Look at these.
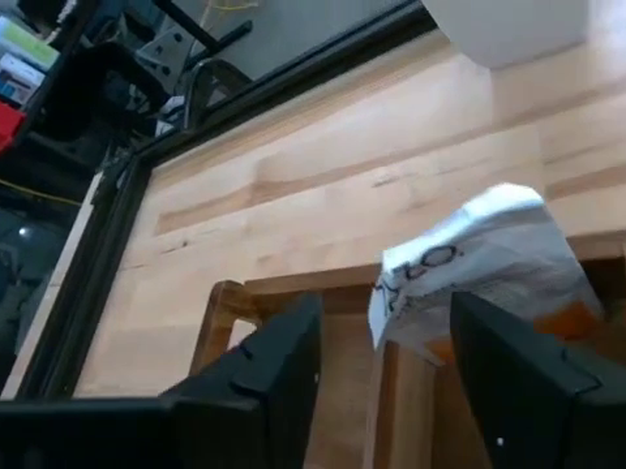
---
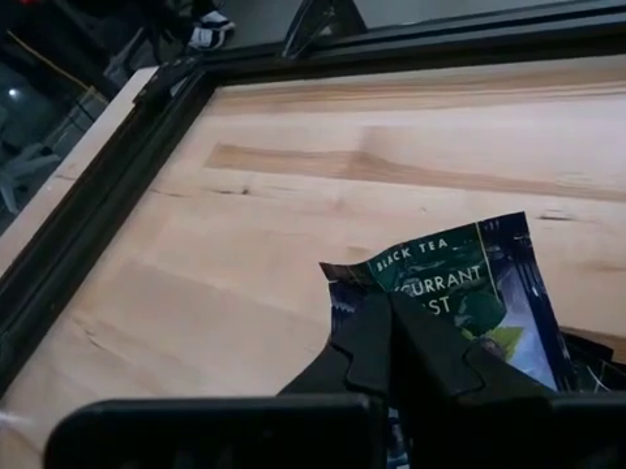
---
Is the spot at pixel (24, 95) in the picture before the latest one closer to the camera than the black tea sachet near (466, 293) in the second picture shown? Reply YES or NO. NO.
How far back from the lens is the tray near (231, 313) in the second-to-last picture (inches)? Roughly 7.7 inches.
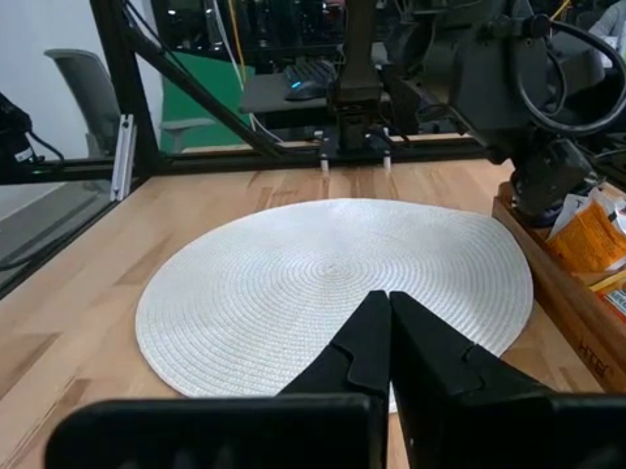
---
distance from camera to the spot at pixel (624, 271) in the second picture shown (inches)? Roughly 6.2 inches.
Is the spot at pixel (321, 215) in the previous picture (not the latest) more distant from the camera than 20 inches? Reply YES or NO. NO.
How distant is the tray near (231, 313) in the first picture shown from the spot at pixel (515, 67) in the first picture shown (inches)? Roughly 7.4 inches.
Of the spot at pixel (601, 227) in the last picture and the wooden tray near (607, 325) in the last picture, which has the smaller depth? The wooden tray near (607, 325) in the last picture.
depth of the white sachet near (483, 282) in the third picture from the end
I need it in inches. Roughly 4.1 inches.
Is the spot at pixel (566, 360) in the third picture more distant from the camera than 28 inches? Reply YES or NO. NO.
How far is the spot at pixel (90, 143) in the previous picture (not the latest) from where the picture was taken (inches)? Roughly 18.8 inches.
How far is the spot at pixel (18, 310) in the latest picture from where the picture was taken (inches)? Roughly 16.7 inches.
